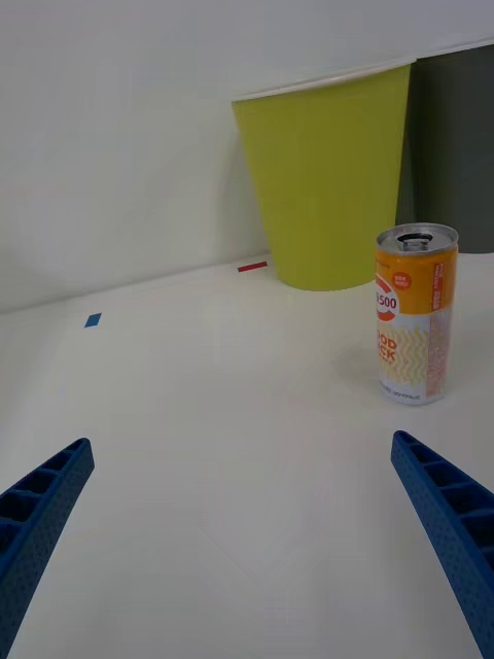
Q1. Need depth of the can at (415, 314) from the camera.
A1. 27.3 centimeters.

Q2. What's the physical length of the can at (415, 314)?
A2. 13.6 centimeters.

